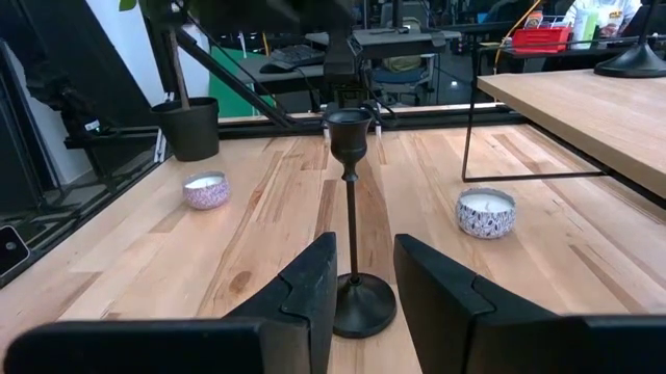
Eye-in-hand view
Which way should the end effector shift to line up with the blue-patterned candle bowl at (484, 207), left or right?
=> right
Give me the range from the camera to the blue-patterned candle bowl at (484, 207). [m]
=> 0.370 m
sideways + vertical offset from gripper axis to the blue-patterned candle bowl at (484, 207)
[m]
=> 0.147 m to the right, then 0.094 m down
